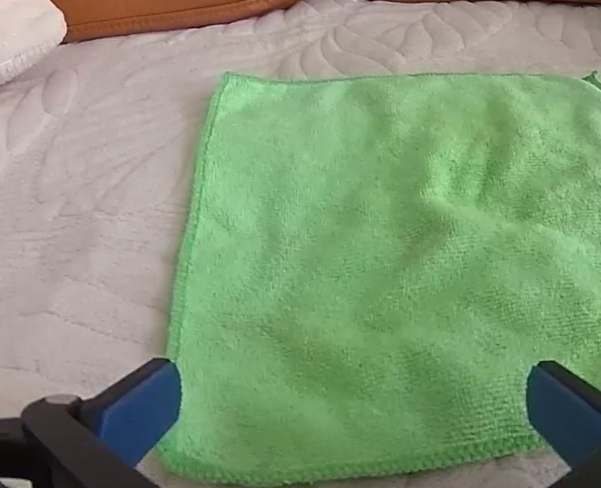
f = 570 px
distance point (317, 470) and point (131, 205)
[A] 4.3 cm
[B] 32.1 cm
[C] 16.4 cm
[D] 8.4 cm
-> [C] 16.4 cm
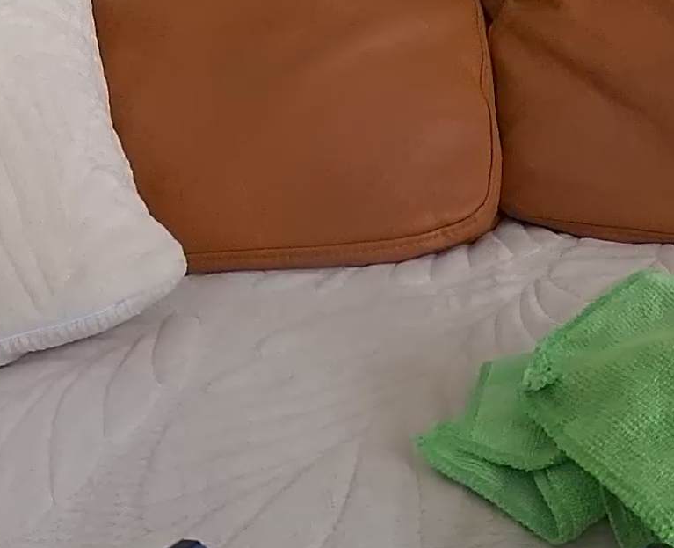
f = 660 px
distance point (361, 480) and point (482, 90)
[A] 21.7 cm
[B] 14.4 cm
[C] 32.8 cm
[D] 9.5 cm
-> [C] 32.8 cm
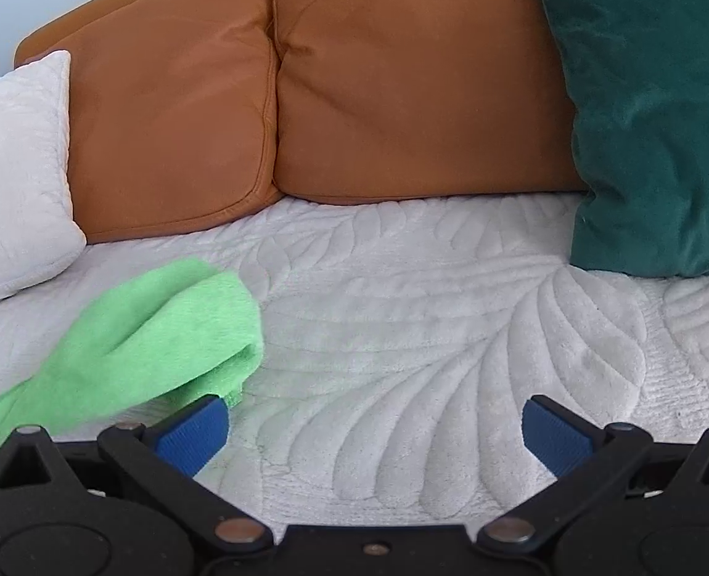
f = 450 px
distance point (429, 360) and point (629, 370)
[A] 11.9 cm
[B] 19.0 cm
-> [A] 11.9 cm
